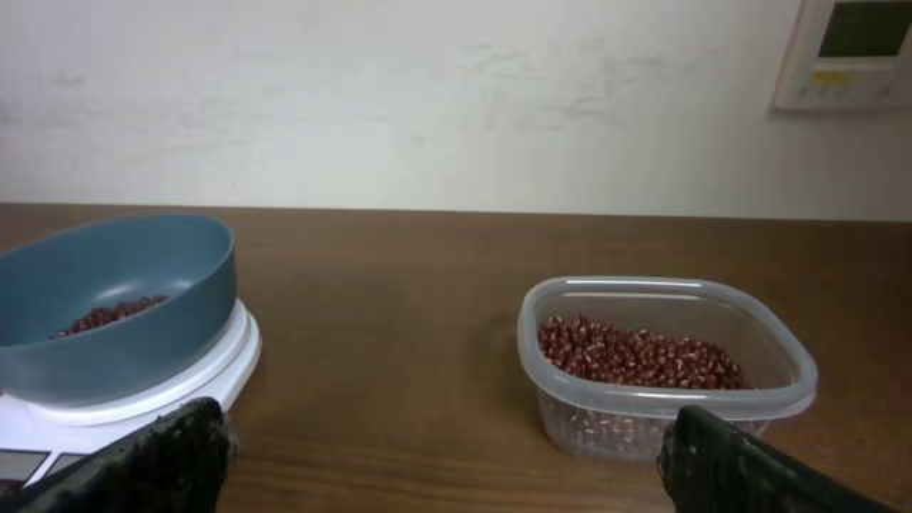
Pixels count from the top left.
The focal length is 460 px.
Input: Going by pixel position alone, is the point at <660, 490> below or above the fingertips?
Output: In the image, the point at <660, 490> is below the fingertips.
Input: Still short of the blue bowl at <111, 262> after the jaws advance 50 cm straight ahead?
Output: Nope
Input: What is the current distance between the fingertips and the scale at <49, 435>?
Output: I estimate 31.8 cm.
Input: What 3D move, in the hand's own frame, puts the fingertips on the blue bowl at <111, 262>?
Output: You'd move 27.4 cm left, 8.7 cm down and 25.8 cm forward.
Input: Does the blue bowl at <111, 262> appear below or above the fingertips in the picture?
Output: In the picture, the blue bowl at <111, 262> is above the fingertips.
